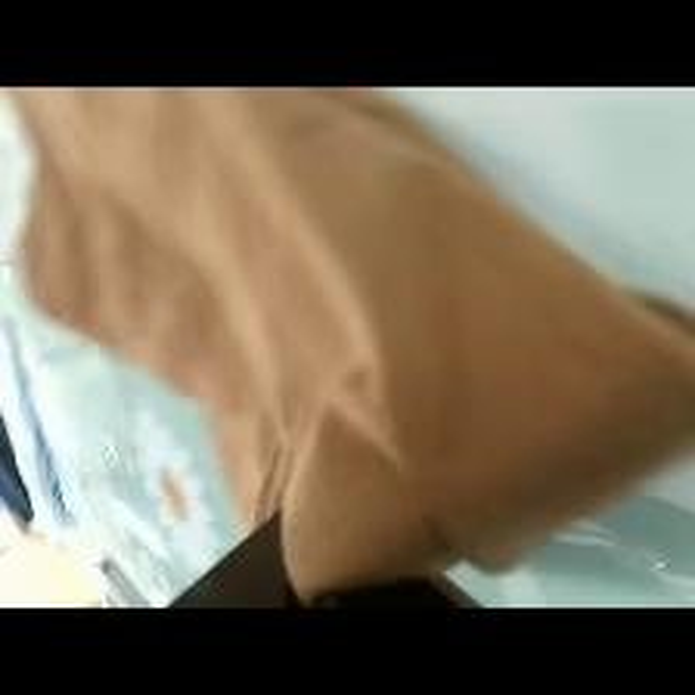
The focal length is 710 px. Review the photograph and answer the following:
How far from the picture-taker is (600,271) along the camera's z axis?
0.504ft

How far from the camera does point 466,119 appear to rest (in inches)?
6.60

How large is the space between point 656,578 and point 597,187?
0.095m

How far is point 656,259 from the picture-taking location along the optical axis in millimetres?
142

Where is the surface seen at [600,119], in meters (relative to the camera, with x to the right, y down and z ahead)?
(0.059, -0.053, 0.141)

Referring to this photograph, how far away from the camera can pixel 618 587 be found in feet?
0.606

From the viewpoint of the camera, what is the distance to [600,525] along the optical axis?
0.182 m

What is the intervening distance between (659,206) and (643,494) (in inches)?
2.70

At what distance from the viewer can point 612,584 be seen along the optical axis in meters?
0.186

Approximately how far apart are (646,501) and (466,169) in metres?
0.090

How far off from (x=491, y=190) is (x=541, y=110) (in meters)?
0.022

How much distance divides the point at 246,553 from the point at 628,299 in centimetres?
9.9

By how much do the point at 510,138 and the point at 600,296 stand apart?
41 millimetres

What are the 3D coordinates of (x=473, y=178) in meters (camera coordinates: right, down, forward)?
(0.041, -0.050, 0.172)

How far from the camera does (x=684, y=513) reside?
6.38 inches

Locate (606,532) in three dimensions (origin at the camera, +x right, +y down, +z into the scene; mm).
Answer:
(78, 37, 181)

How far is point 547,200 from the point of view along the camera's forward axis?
0.516ft

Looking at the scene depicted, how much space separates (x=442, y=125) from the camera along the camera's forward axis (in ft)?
0.572
